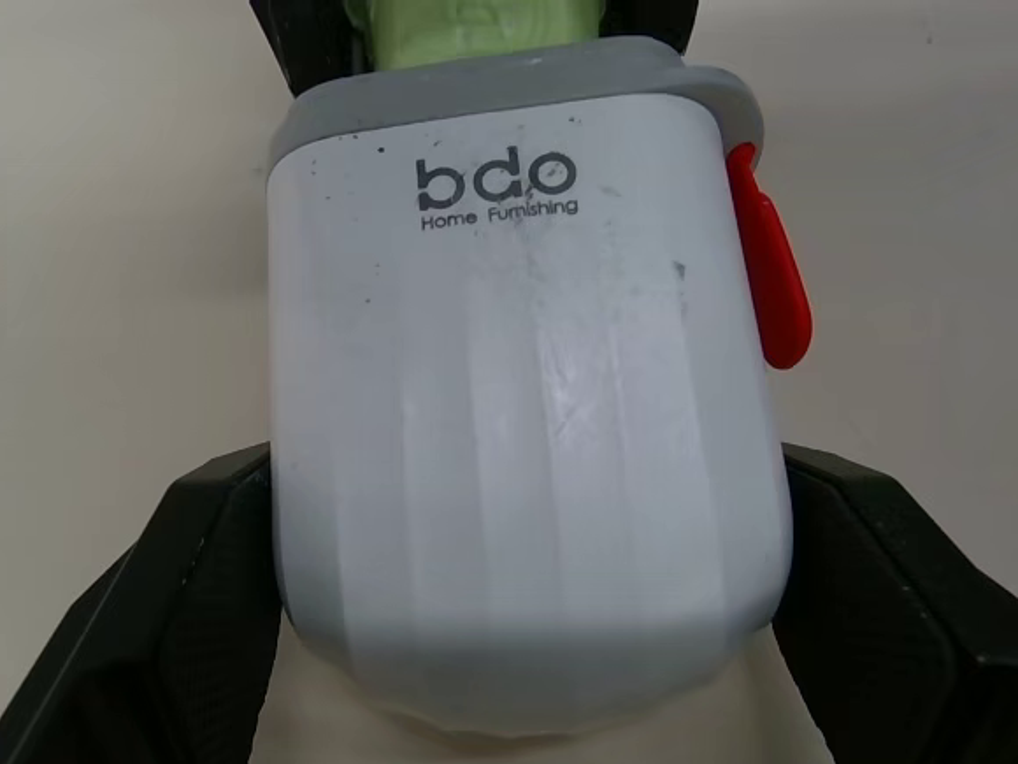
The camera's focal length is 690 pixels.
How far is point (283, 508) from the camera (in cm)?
7.8
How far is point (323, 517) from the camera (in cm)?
7.4
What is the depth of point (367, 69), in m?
0.116
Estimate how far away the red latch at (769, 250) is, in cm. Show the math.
Real span ≈ 3.2 cm
Endpoints: (748, 144), (794, 366)
Span in pixels = √((794 - 748)² + (366 - 144)²) = 227 px
Depth = focal length × real span / span in pixels = 690 × 3.2 / 227 = 9.7 cm
